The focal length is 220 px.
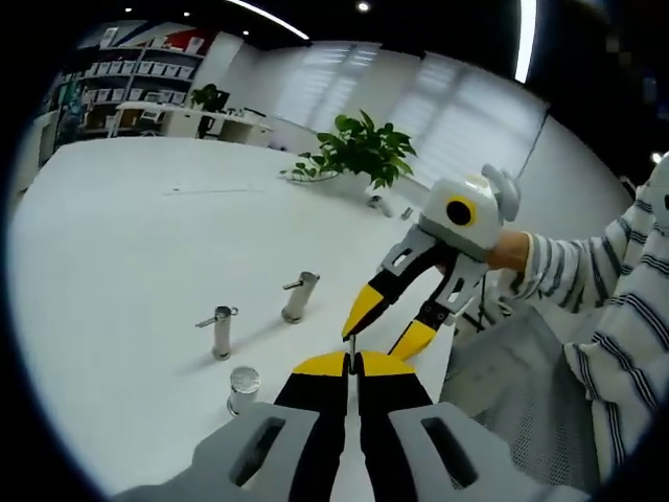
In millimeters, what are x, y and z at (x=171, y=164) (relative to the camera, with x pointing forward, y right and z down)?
(420, -487, -250)

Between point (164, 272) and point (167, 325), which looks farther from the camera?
point (164, 272)

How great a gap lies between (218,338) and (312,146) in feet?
10.788

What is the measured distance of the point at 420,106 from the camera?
2.121 metres

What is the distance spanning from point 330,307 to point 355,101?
310.2 cm

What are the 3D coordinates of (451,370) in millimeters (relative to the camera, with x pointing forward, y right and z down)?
(301, 165, 188)

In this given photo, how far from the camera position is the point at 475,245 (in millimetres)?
169

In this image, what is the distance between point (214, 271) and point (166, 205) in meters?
0.197

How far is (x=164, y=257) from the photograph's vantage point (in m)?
0.213

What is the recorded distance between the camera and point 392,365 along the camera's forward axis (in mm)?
90

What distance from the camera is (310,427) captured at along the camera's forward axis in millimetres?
50

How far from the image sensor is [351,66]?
2.411 metres

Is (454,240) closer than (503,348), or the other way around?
(454,240)

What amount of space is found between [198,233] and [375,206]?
77.6cm

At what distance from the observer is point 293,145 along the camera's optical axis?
3105 mm

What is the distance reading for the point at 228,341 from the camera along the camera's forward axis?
0.162 metres

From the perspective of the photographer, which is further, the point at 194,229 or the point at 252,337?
the point at 194,229
